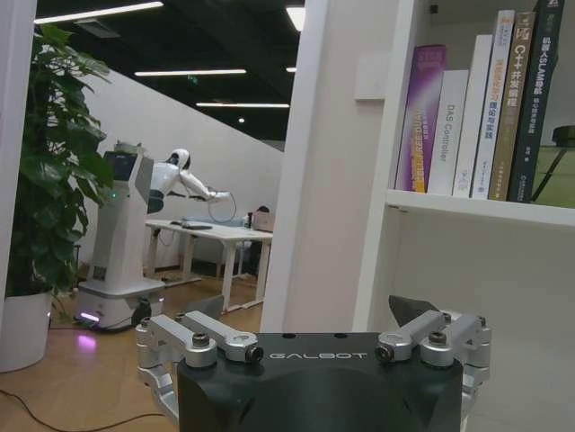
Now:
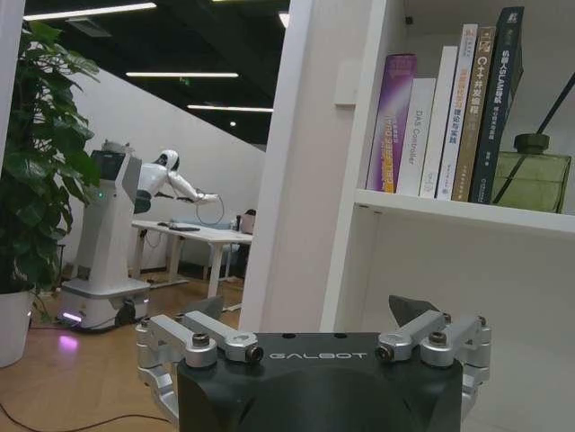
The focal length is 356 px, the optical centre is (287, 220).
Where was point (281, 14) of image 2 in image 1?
[289, 8]
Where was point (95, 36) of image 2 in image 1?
[104, 37]
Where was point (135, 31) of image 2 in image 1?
[142, 31]
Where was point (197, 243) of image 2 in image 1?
[209, 241]
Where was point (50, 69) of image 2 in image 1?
[62, 72]
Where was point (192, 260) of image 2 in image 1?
[205, 258]
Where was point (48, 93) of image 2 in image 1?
[61, 95]
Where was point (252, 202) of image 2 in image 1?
[264, 199]
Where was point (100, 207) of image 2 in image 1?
[113, 208]
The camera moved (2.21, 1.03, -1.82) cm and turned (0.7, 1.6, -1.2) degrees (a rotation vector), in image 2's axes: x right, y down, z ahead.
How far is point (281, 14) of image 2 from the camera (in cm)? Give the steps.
In image 1: (289, 8)
Lens distortion: small
Without the rotation = (289, 8) rotated by (-0.7, -1.6, 1.2) degrees = (283, 14)
Parallax in x = 283 - 281 = 2 px, too small to triangulate
Depth by eye ≈ 435.9 cm
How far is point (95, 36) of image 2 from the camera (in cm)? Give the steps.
In image 1: (104, 37)
Lens distortion: small
Without the rotation = (104, 37) rotated by (-0.7, -1.6, 1.2) degrees = (96, 36)
Parallax in x = 96 - 95 = 1 px, too small to triangulate
Depth by eye ≈ 584.7 cm
